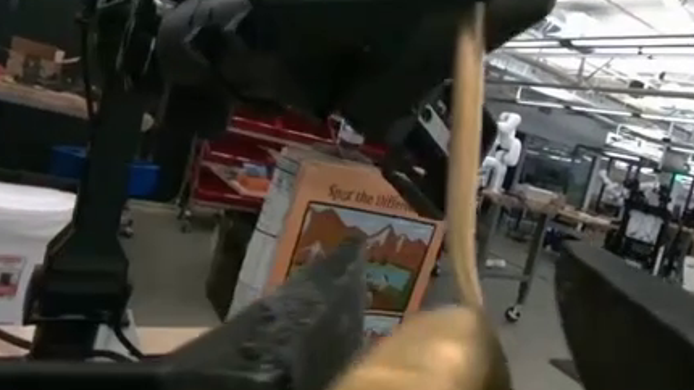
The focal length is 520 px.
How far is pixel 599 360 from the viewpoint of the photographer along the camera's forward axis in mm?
84

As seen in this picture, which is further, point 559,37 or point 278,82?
point 559,37

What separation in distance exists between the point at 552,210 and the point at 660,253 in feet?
6.094

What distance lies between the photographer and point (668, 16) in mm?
4155

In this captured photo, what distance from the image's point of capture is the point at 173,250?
12.120 ft

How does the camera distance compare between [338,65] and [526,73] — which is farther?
[526,73]

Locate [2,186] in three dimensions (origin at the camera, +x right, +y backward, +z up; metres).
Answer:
(-1.308, -2.151, 0.039)

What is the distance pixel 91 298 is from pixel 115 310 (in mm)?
29

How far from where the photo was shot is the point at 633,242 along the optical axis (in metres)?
5.076

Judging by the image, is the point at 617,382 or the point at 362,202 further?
the point at 362,202

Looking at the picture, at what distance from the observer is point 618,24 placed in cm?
446.2

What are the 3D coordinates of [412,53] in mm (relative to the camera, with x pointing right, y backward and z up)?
(20, -154, 42)

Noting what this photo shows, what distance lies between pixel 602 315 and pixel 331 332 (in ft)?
0.144

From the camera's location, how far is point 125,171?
55.1 cm

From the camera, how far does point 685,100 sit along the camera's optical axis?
15.537ft

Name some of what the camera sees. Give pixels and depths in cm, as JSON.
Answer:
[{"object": "wooden spoon", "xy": [457, 221], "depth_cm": 13.3}]

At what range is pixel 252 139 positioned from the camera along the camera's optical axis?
4167mm

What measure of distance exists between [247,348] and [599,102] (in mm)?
5799
